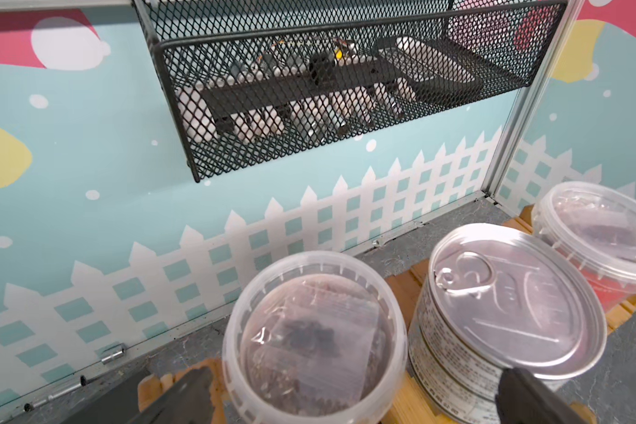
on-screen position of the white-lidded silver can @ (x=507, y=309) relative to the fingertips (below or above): above
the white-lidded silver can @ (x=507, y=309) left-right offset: right: 3 inches
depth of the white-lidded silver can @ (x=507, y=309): 5 inches
